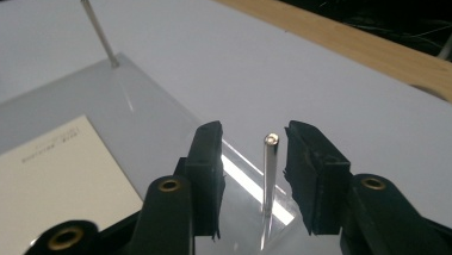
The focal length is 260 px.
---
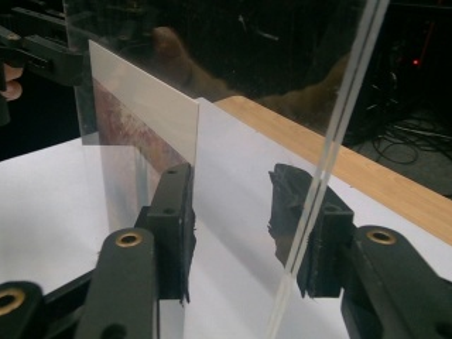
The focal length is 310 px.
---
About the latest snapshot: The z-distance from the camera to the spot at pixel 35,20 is 242 millimetres.
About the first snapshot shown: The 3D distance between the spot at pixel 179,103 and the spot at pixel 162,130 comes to 33 millimetres.
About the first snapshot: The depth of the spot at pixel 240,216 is 156 millimetres.
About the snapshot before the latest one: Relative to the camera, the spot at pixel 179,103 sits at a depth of 230 millimetres.
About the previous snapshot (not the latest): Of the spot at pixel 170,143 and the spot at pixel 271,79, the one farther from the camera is the spot at pixel 271,79.
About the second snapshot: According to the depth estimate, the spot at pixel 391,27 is 1631 millimetres from the camera.
